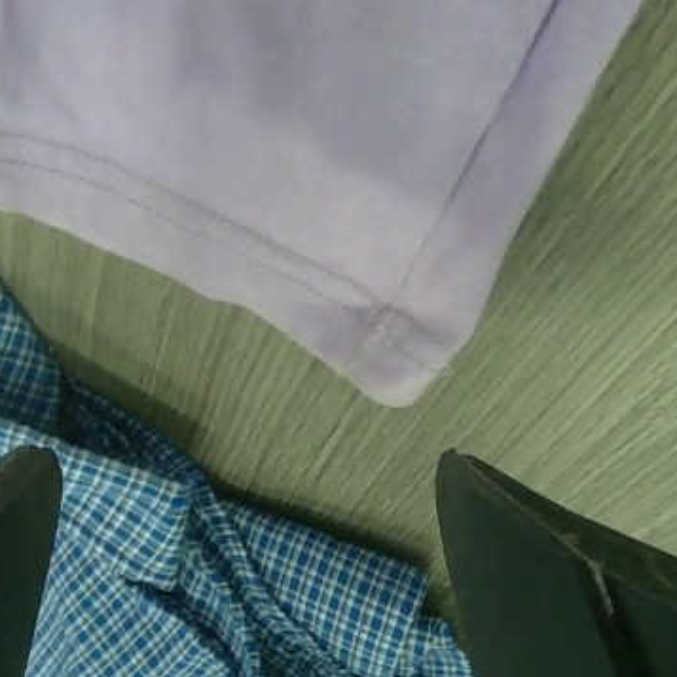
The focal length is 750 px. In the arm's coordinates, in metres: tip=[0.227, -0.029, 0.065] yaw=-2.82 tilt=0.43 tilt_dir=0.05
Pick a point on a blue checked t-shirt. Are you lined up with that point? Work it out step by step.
Blue checked t-shirt: at (234, 660)
Spot straight below the gripper: (331, 311)
Offset right in the picture ≈ -0.013 m
Offset up in the picture ≈ -0.130 m
Picture right, in the arm's axes = (cos(yaw), sin(yaw)) = (cos(-2.82), sin(-2.82)) = (-0.949, -0.316)
Picture up, in the arm's axes = (-sin(yaw), cos(yaw)) = (0.316, -0.949)
Move = offset right × picture right + offset up × picture up = -0.013 × (-0.949, -0.316) + (-0.130) × (0.316, -0.949) = (-0.029, 0.127) m
Target = tip + move = (0.227, -0.029) + (-0.029, 0.127) = (0.198, 0.098) m
Distance to move = √((-0.029)² + 0.127²) = 0.130 m
Lined up (within 0.02 m)? 0.130 ≥ 0.02, so no
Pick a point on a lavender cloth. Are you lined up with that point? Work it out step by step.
Lavender cloth: at (306, 110)
Spot straight below the gripper: (331, 311)
Offset right in the picture ≈ -0.010 m
Offset up in the picture ≈ 0.048 m
Picture right, in the arm's axes = (cos(yaw), sin(yaw)) = (cos(-2.82), sin(-2.82)) = (-0.949, -0.316)
Picture up, in the arm's axes = (-sin(yaw), cos(yaw)) = (0.316, -0.949)
Move = offset right × picture right + offset up × picture up = -0.010 × (-0.949, -0.316) + 0.048 × (0.316, -0.949) = (0.025, -0.042) m
Target = tip + move = (0.227, -0.029) + (0.025, -0.042) = (0.252, -0.071) m
Distance to move = √(0.025² + (-0.042)²) = 0.049 m
Lined up (within 0.02 m)? 0.049 ≥ 0.02, so no
